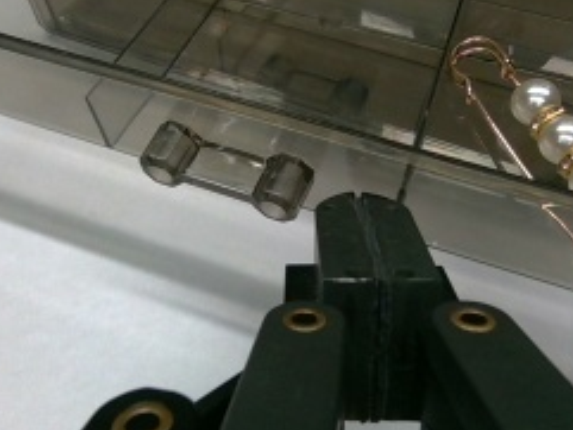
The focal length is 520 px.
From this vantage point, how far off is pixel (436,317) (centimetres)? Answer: 7.0 centimetres
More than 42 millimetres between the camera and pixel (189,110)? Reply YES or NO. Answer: YES
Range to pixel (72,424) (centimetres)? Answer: 12.5 centimetres
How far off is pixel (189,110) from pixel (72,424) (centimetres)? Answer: 8.1 centimetres
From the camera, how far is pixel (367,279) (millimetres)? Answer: 76 millimetres
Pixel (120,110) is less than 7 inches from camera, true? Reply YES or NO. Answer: YES
